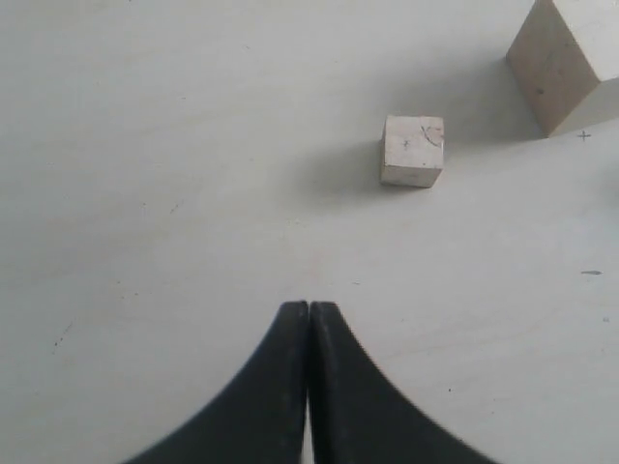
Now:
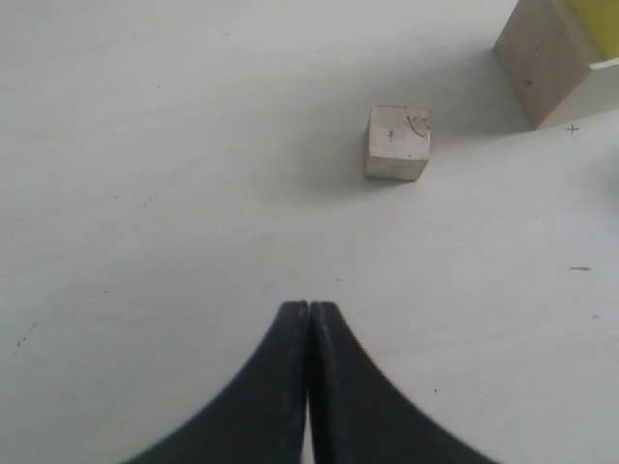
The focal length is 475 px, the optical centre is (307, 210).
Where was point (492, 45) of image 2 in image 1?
[504, 55]
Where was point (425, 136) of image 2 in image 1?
[438, 145]
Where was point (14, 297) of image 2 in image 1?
[51, 299]
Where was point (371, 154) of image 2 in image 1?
[387, 162]
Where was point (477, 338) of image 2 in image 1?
[490, 340]
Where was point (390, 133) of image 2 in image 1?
[405, 143]
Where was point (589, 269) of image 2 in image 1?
[600, 273]
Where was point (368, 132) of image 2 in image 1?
[383, 142]
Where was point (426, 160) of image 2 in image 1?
[440, 169]
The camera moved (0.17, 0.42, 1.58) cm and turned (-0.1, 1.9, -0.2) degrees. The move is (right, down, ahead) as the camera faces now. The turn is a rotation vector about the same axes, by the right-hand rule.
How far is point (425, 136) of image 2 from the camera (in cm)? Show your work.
Same point in image 1: (438, 145)
Lens distortion: small
Corrected for the turn = (438, 145) rotated by (0.1, -1.9, 0.2) degrees = (421, 145)
Disparity in y = 145 - 136 = 9 px, too small to triangulate
Estimated depth: about 31.8 cm
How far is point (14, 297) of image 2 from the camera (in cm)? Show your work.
Same point in image 1: (51, 299)
Lens distortion: small
Corrected for the turn = (51, 299) rotated by (0.1, -1.9, 0.2) degrees = (30, 299)
Disparity in x = 30 - 14 = 16 px
Pixels from centre = 30 - 307 = -277 px
Depth = (focal length * move right - pixels from centre * move ahead) / disparity = (475 * 0.17 - (-277) * 1.58) / 16 = (80.75 - (-437.66)) / 16 = 518.41 / 16 = 32.4 cm
